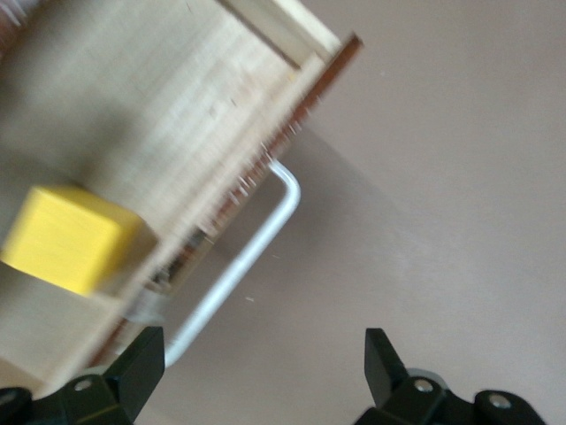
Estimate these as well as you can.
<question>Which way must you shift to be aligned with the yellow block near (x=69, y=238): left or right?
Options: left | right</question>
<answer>left</answer>
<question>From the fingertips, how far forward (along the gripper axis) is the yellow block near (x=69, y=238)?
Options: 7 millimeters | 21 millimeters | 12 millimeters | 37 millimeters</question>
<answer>37 millimeters</answer>
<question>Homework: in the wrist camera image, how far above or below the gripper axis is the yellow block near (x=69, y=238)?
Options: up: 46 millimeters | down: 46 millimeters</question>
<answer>up: 46 millimeters</answer>
